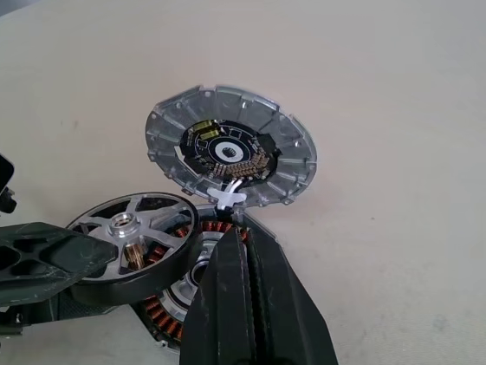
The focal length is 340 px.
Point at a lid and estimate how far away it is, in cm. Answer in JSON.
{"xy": [224, 141], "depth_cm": 16.4}
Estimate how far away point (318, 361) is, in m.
0.058
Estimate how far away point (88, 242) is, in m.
0.116
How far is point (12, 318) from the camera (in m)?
0.162
